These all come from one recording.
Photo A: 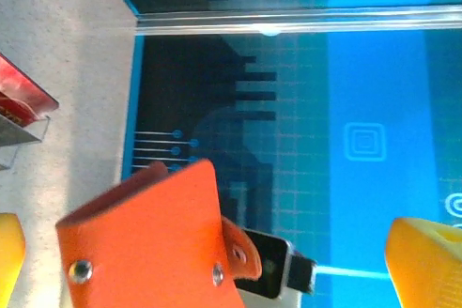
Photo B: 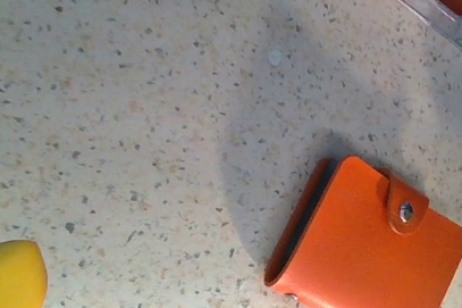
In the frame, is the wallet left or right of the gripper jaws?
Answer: Right.
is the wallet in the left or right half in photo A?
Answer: Left.
